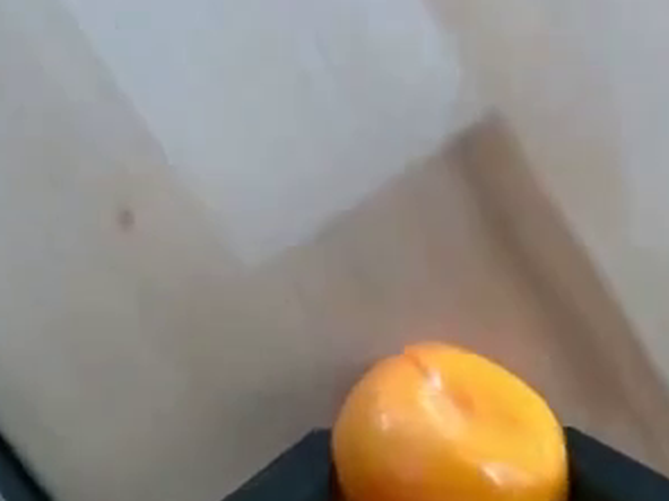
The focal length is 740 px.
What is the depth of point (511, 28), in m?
0.100
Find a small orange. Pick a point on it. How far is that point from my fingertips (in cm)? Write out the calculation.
Where the fingertips would meet: pixel (454, 453), depth ≈ 10.9 cm
Small orange: pixel (450, 461), depth ≈ 8.4 cm
Forward = object depth - fingertip depth = 8.4 - 10.9 = -2.5 cm
Right of the fingertips ≈ -0.3 cm
Down from the fingertips ≈ -0.3 cm
Distance = sqrt(forward^2 + right^2 + down^2) = sqrt((-2.5)^2 + (-0.3)^2 + (-0.3)^2) = 2.5 cm
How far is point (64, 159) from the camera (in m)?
0.109
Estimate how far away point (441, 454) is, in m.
0.084
